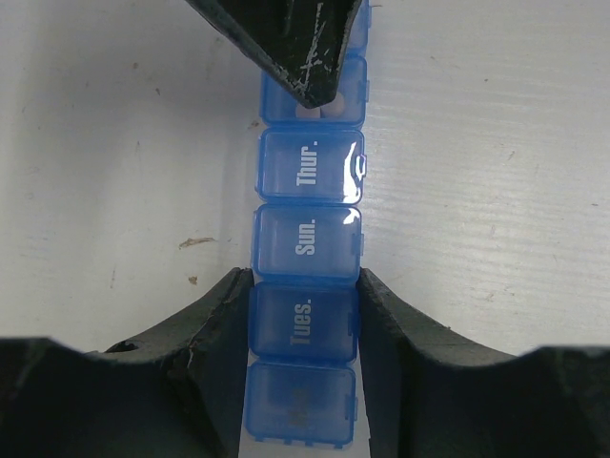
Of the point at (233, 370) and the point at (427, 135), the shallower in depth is the point at (233, 370).
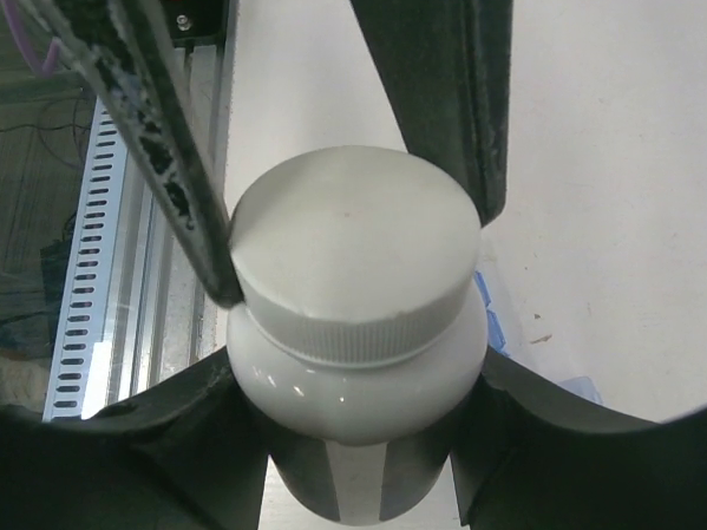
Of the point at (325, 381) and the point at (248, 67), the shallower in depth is the point at (325, 381).
